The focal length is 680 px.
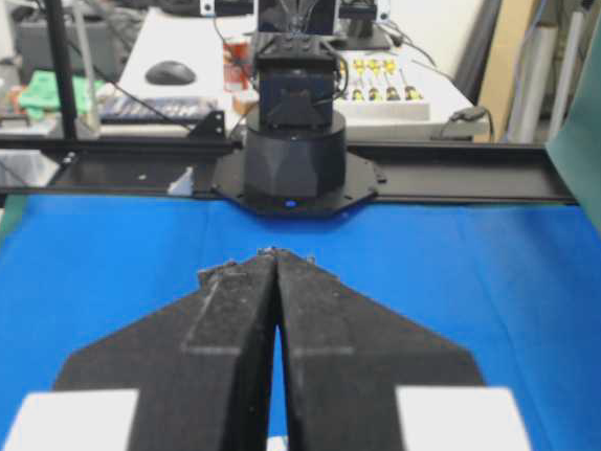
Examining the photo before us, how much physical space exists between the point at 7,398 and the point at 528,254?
1.668ft

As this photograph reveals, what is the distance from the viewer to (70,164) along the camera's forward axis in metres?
0.917

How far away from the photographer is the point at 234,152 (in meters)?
0.945

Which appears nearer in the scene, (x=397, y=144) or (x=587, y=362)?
(x=587, y=362)

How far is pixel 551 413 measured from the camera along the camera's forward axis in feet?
1.670

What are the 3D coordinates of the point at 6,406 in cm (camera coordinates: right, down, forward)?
(-22.6, 13.9, 51.6)

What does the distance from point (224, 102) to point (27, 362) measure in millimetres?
764

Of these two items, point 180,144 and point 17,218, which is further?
point 180,144

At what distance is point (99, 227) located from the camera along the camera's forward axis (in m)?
0.760

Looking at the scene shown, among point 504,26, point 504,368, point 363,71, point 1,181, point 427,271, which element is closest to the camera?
point 504,368

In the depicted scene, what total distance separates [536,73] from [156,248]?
7.402 feet

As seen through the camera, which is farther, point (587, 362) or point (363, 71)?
point (363, 71)

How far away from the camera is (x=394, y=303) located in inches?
24.90

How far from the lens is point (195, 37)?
1.673 meters

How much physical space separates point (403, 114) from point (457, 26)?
182.5cm

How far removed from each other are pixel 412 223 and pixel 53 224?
1.326ft

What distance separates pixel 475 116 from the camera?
1159 mm

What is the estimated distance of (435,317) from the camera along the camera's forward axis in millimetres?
612

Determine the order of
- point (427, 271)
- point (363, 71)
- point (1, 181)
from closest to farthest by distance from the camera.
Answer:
1. point (427, 271)
2. point (1, 181)
3. point (363, 71)

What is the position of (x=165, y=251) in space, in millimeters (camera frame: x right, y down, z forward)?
(-142, 28, 713)

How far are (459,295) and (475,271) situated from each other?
0.048 meters

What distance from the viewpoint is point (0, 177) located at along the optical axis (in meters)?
0.915

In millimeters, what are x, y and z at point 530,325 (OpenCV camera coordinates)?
(202, 88, 600)
